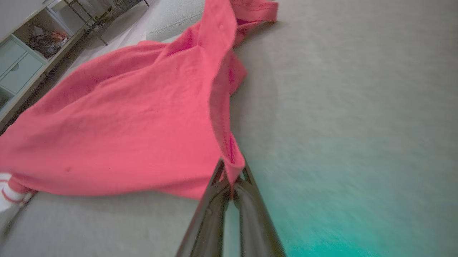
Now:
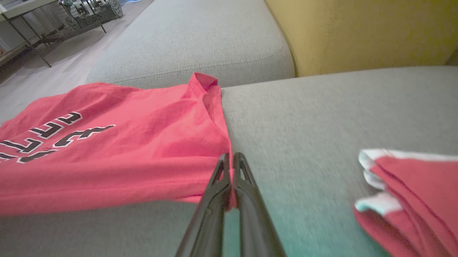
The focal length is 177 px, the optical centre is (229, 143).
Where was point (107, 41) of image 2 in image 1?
[151, 13]
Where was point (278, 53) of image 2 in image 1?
out of view
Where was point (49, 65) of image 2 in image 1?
[106, 43]
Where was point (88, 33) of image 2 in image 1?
[133, 9]
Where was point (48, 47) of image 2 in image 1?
[102, 28]
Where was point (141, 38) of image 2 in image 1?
out of view
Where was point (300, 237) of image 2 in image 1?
[371, 58]
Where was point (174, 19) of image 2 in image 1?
out of view
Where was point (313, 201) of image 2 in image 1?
[383, 36]
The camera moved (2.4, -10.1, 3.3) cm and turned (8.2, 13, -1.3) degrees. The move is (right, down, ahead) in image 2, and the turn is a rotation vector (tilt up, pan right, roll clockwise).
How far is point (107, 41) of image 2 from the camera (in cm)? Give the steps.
Match in image 1: (151, 13)
Lens distortion: small
Corrected for the turn = (151, 13) rotated by (-8.2, -13, 1.3) degrees = (111, 33)
Shift in y = 33 − 41 = -8 px, too small to triangulate
Depth by eye ≈ 168.9 cm
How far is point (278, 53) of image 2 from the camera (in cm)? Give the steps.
Match in image 1: out of view, so can't triangulate
Depth by eye ≈ 39.1 cm
